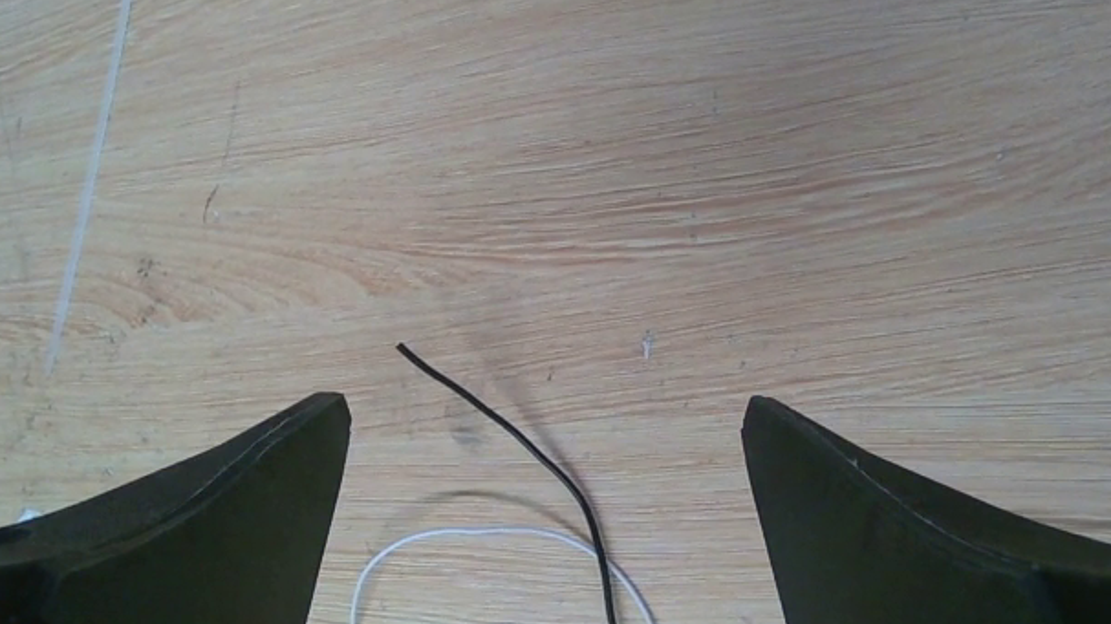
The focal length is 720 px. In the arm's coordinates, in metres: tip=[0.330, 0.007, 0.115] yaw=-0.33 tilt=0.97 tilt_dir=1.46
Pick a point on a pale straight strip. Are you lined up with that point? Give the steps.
Pale straight strip: at (96, 147)
Going straight down, the gripper lands at: (644, 395)
Error right in the image ~ -0.243 m
Error up in the image ~ 0.109 m
Image right, in the arm's axes = (cos(yaw), sin(yaw)) = (cos(-0.33), sin(-0.33)) = (0.946, -0.324)
Image up, in the arm's axes = (-sin(yaw), cos(yaw)) = (0.324, 0.946)
Move = error right * image right + error up * image up = -0.243 * (0.946, -0.324) + 0.109 * (0.324, 0.946) = (-0.195, 0.182) m
Goal = tip + move = (0.330, 0.007) + (-0.195, 0.182) = (0.135, 0.189) m
Distance to move = sqrt((-0.195)**2 + 0.182**2) = 0.267 m
Lined up (within 0.02 m)? 0.267 >= 0.02, so no
